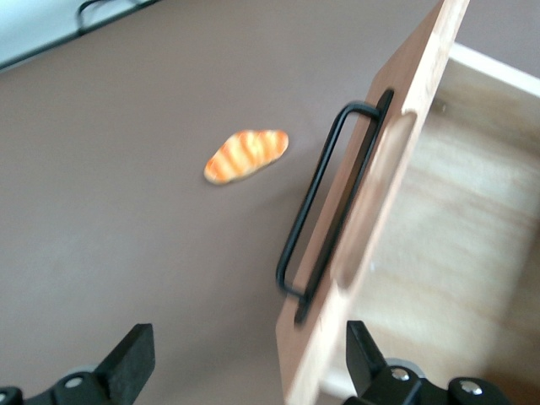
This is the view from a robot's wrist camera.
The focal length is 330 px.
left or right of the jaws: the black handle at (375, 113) right
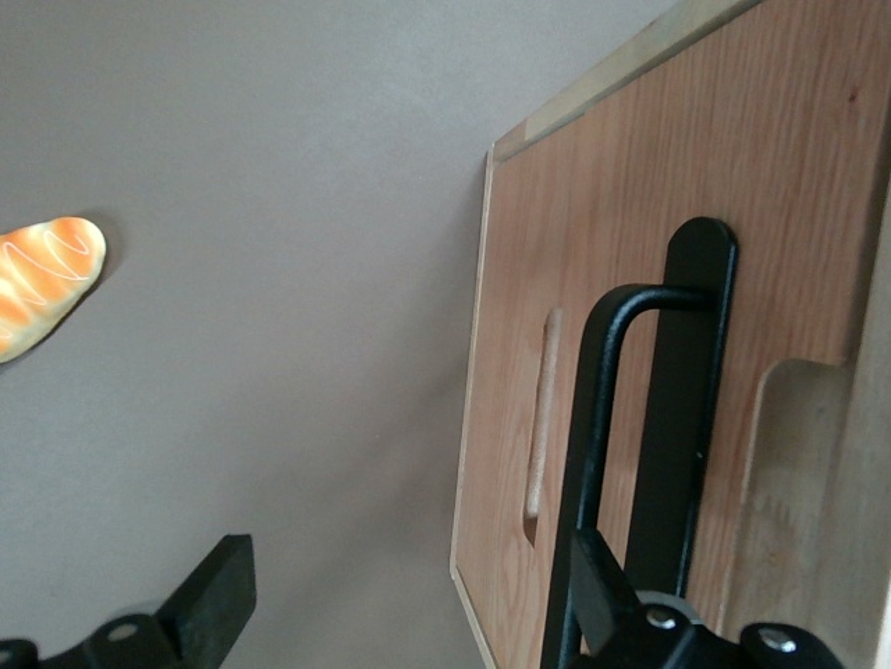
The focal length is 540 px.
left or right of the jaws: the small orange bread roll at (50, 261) left
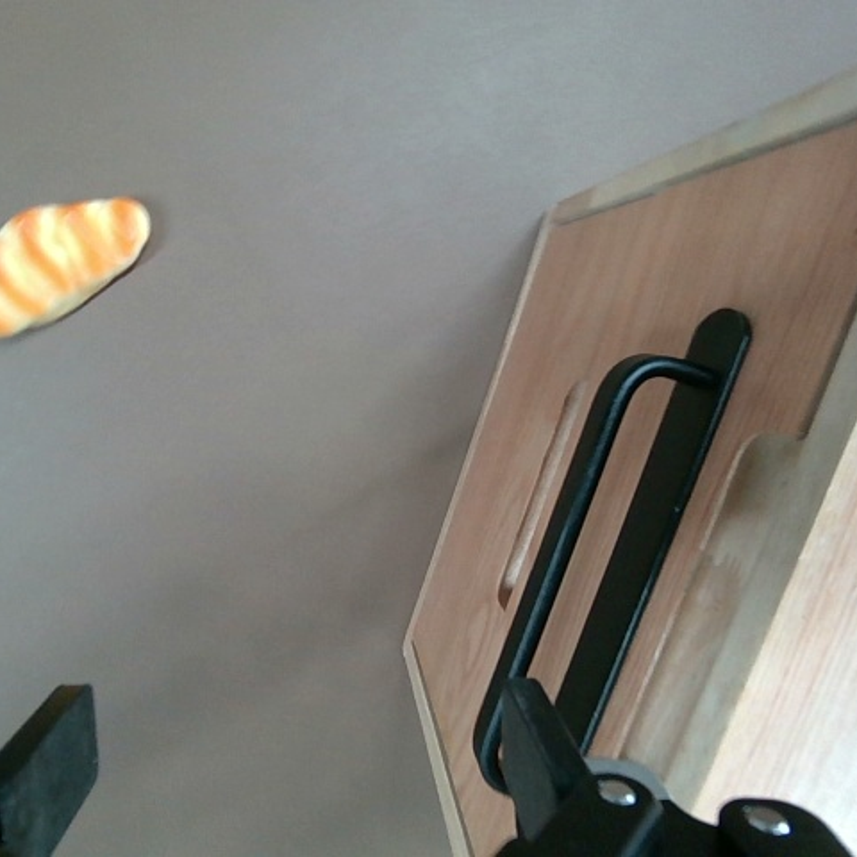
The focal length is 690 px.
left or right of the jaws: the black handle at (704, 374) right
